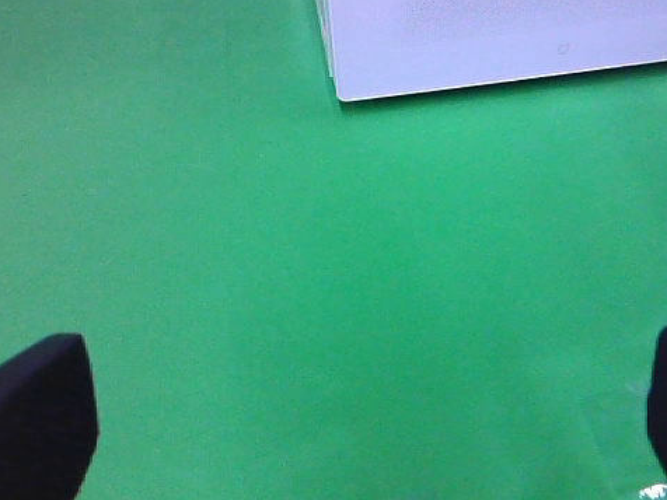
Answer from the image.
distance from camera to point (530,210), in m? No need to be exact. 0.46 m.
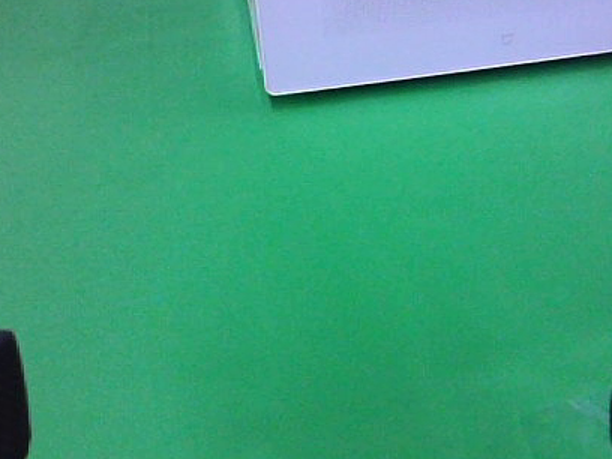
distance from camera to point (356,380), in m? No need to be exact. 0.40 m.
